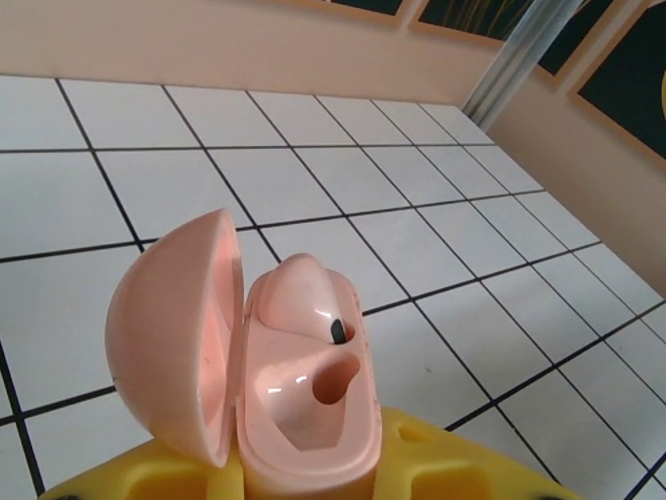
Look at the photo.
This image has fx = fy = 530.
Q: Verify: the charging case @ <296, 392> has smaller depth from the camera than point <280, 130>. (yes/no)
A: yes
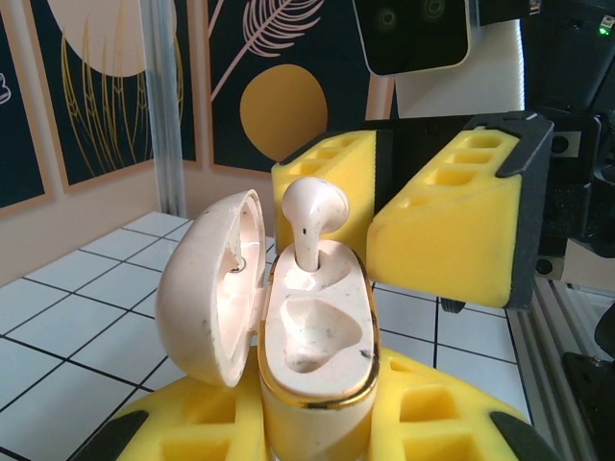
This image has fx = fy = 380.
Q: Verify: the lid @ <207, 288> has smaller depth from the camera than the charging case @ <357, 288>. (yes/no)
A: yes
